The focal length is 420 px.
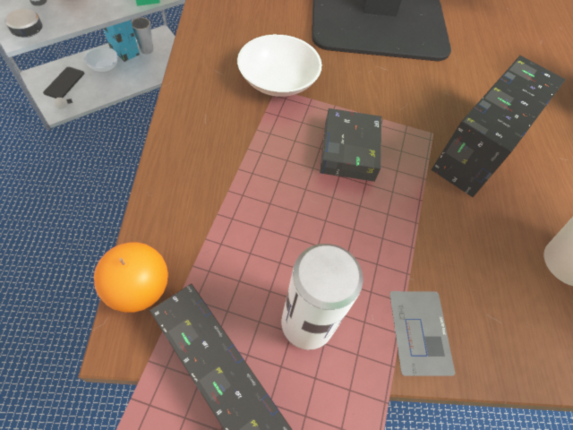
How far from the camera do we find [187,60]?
0.608 metres

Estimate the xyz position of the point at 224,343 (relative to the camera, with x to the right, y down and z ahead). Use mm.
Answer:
(-56, 115, 375)

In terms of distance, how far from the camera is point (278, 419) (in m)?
0.347

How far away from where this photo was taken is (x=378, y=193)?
1.687 feet

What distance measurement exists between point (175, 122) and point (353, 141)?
23.3 centimetres

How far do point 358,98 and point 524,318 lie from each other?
1.148ft

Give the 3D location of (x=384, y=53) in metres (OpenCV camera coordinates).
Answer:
(0.150, -0.248, 0.641)

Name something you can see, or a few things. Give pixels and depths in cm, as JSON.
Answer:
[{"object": "can", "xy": [320, 294], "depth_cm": 30.1}, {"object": "bowl", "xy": [279, 64], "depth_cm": 61.2}, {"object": "card", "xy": [421, 334], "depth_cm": 42.7}, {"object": "box", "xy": [352, 145], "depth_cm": 51.2}]

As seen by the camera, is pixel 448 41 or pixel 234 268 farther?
pixel 448 41

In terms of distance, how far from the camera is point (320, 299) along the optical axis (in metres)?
0.299

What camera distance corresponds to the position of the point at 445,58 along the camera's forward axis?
2.130 feet

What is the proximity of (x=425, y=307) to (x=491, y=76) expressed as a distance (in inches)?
15.99

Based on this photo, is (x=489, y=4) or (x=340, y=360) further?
(x=489, y=4)

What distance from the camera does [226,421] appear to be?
1.128ft

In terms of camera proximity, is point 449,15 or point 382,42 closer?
point 382,42

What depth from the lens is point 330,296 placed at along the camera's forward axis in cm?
30.1

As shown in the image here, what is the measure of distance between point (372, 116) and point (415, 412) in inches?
31.57

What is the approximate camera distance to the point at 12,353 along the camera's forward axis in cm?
101.6
